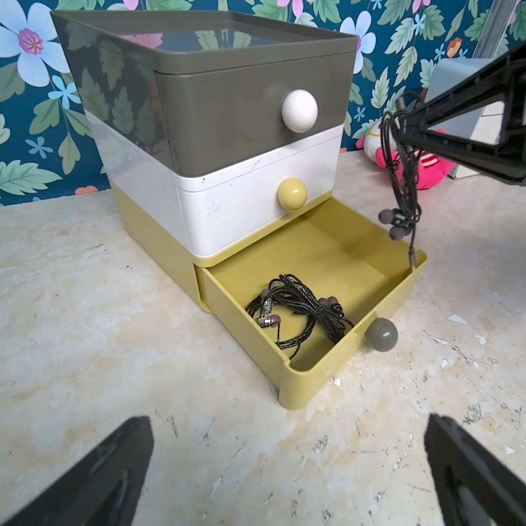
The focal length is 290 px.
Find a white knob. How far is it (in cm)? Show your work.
Position in the image: (300, 103)
Edge pixels: (282, 110), (318, 110)
Size in pixels = 318 - 282 = 36 px
Real size ≈ 2.8 cm
Distance = focal length · real size / size in pixels = 290 · 2.8 / 36 = 22.6 cm
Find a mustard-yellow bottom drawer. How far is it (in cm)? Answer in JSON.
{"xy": [344, 256], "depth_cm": 37.9}
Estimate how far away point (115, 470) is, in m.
0.077
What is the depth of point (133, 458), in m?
0.084
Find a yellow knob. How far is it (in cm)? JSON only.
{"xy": [292, 194], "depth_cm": 27.2}
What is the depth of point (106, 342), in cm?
28.0
